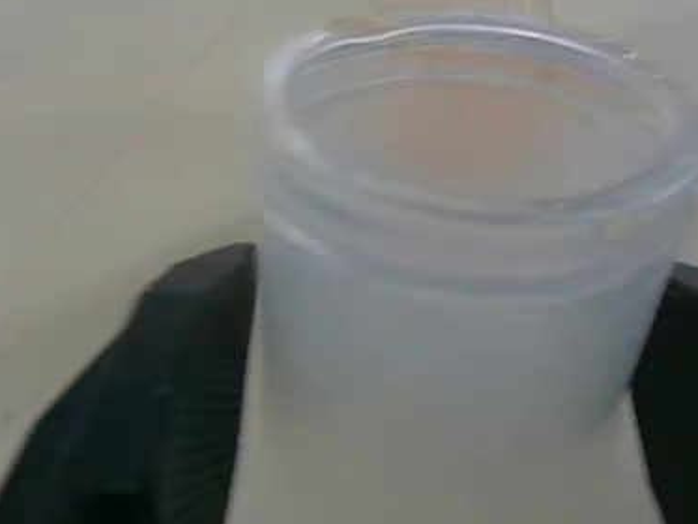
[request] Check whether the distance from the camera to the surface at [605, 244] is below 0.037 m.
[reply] no
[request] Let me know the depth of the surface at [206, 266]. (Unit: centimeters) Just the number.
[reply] 8.2
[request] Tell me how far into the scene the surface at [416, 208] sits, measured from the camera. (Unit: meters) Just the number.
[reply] 0.073
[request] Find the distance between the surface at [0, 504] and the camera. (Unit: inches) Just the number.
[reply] 2.6
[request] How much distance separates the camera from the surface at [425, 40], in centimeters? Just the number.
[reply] 11.3
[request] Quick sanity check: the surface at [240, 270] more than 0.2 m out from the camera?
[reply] no
